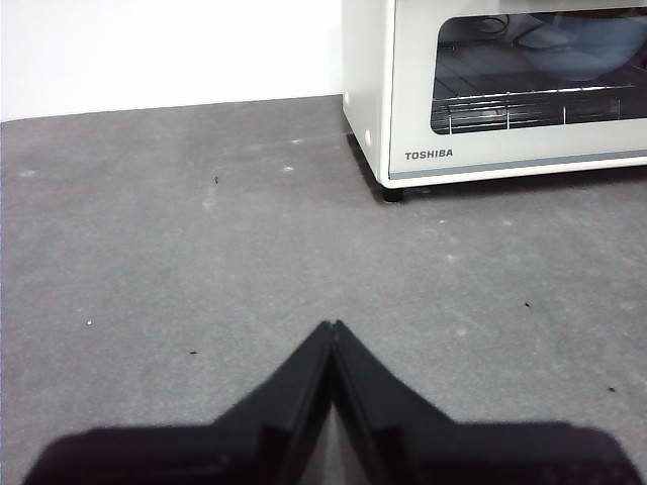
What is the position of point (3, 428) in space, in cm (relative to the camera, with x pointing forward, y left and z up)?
(24.2, 17.3, -9.9)

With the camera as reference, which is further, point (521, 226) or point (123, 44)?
point (123, 44)

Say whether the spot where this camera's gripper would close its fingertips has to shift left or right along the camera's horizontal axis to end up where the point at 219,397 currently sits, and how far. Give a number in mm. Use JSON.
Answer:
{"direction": "left", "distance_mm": 62}

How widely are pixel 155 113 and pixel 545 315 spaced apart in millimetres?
571

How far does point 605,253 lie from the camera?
0.350m

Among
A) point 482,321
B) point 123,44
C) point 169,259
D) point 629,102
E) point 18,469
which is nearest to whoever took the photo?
point 18,469

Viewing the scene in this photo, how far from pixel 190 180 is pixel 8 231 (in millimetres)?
164

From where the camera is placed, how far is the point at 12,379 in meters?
0.270

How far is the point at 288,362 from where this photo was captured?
103 mm

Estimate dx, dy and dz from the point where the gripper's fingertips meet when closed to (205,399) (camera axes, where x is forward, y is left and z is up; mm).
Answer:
(130, 70, -56)

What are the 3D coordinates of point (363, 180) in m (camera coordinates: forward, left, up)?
(0.463, -0.033, 0.064)

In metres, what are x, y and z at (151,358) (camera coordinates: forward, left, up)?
(0.279, 0.109, -0.070)

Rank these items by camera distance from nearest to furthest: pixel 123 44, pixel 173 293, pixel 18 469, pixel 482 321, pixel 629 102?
pixel 18 469
pixel 482 321
pixel 173 293
pixel 629 102
pixel 123 44

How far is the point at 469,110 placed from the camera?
37.0 cm

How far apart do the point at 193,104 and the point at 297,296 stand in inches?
18.23

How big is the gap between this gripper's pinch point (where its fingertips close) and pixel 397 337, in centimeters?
17.0

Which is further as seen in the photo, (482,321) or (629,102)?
(629,102)

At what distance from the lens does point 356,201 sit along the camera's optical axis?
429 millimetres

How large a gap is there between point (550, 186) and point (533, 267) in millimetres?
137

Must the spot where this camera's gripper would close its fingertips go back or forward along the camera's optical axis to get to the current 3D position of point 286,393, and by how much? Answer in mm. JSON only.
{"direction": "back", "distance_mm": 34}

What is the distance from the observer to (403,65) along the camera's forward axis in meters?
0.340

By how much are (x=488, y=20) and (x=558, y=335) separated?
225 mm

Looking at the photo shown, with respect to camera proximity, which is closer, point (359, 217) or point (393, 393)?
point (393, 393)

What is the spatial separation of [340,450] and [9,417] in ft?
0.589

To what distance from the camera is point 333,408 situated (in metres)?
0.119

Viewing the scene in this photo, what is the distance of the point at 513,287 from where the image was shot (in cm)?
32.1

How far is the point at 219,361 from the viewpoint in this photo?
0.901ft
